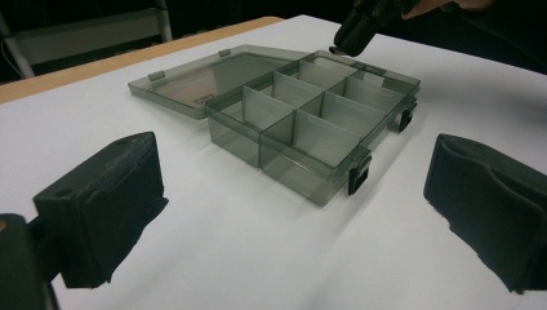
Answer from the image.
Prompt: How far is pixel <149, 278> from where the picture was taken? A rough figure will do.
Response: 6 in from the camera.

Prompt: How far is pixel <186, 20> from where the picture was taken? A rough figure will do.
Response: 65 in from the camera.

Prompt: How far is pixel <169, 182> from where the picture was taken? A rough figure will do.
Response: 9 in from the camera.

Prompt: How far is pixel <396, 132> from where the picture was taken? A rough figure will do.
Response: 12 in from the camera.

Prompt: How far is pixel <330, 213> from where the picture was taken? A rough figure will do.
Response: 8 in from the camera.

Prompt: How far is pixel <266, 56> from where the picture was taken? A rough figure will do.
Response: 17 in from the camera.

